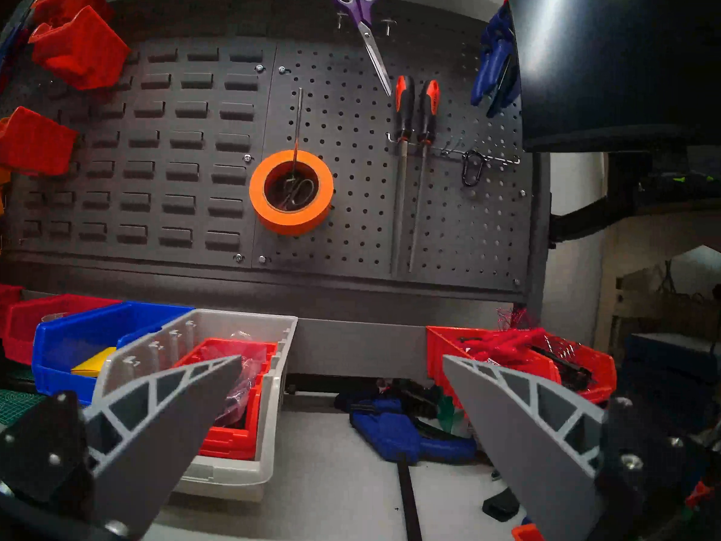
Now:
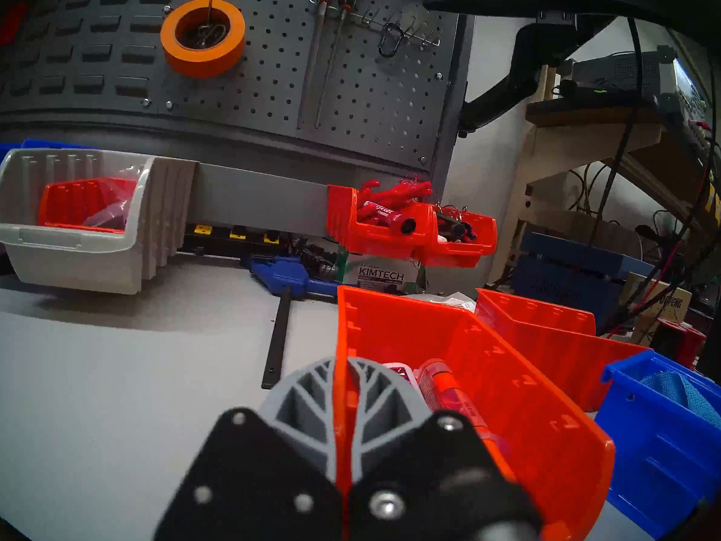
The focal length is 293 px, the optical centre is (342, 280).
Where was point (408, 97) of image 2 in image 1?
[495, 222]
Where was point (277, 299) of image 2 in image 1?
[393, 468]
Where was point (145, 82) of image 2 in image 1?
[236, 237]
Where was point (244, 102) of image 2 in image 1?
[334, 250]
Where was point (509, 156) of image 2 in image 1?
[593, 249]
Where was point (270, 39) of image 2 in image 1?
[355, 184]
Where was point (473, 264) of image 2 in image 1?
hidden
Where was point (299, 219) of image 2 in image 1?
[398, 363]
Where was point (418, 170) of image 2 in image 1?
[512, 293]
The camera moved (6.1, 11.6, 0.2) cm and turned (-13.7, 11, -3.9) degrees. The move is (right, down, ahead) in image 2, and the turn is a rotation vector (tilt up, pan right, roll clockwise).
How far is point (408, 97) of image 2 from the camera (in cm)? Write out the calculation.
Match in image 1: (495, 222)
Lens distortion: too large to triangulate
Estimated depth ≈ 47.7 cm
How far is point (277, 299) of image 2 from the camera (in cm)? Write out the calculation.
Match in image 1: (393, 468)
Lens distortion: too large to triangulate
Estimated depth ≈ 37.7 cm
